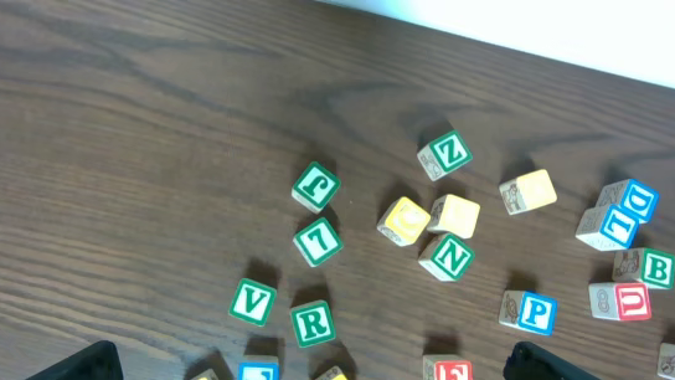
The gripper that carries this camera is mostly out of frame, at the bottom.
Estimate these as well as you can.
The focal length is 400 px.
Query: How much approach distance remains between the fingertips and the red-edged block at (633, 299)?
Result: approx. 0.207 metres
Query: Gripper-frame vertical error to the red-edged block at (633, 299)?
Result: down by 0.136 metres
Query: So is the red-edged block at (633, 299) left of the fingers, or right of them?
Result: right
